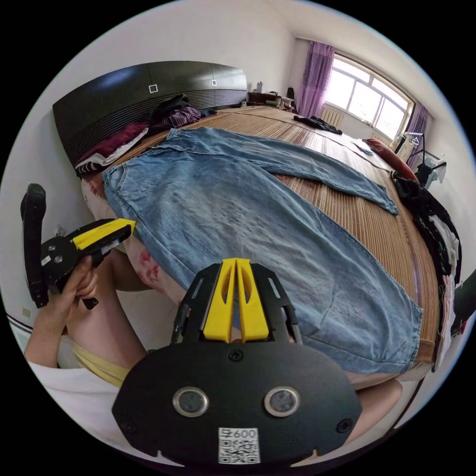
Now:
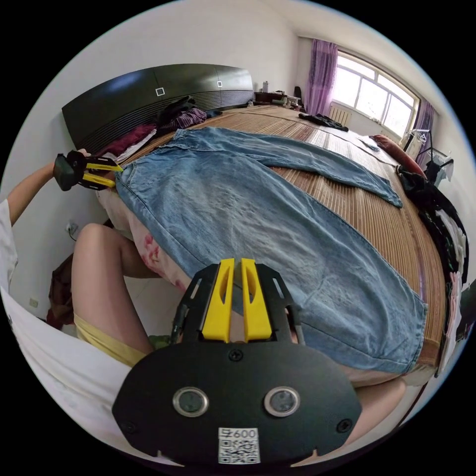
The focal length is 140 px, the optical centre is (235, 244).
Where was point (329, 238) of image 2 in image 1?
[338, 254]
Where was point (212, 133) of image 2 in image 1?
[209, 134]
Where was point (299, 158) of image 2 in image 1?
[301, 165]
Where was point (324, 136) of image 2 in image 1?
[321, 140]
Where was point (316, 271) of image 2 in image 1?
[327, 290]
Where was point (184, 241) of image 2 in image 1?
[189, 262]
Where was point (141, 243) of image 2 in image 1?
[136, 259]
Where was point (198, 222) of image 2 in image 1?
[203, 240]
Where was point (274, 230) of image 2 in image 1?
[287, 248]
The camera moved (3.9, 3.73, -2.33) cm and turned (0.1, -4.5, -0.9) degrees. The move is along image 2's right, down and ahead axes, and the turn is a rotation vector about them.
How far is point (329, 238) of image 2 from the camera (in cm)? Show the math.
Match in image 1: (338, 254)
Lens distortion: too large to triangulate
Depth ≈ 25.9 cm
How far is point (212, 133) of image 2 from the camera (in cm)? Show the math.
Match in image 1: (209, 134)
Lens distortion: too large to triangulate
Depth ≈ 54.7 cm
